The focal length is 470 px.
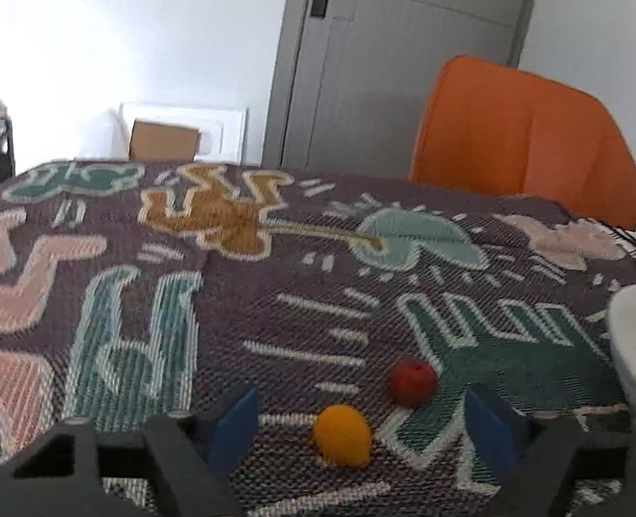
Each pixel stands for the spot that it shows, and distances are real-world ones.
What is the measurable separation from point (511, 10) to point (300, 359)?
176.1 centimetres

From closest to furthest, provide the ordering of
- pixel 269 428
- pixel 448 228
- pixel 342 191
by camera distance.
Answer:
pixel 269 428 < pixel 448 228 < pixel 342 191

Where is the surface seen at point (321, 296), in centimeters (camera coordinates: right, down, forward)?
(0.2, 2.3, 28.9)

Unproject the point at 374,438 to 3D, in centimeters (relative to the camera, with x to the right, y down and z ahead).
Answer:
(2.4, 8.1, 19.9)

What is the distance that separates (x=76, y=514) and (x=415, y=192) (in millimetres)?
464

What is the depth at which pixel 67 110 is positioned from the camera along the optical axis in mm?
1501

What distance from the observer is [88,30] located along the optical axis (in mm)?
1376

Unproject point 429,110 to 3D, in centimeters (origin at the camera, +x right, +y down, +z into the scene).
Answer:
(16.6, -22.6, 67.8)

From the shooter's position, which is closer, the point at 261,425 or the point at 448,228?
the point at 261,425

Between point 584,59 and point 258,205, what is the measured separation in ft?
4.411

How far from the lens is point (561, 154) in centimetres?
76.9

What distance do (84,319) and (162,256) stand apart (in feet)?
0.259

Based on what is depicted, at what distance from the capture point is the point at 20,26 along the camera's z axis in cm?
131.1

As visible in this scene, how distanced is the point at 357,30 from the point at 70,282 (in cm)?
150.3

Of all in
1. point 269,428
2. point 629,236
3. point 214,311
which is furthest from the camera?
point 629,236

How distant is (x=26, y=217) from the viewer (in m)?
0.324

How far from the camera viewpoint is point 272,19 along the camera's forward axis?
4.771 ft

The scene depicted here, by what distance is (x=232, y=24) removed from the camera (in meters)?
1.448

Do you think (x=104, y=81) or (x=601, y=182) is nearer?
(x=601, y=182)

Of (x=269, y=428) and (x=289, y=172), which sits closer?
(x=269, y=428)

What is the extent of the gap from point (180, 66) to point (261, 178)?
127.6cm

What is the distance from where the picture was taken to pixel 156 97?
1.535 m

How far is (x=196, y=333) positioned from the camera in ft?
0.789
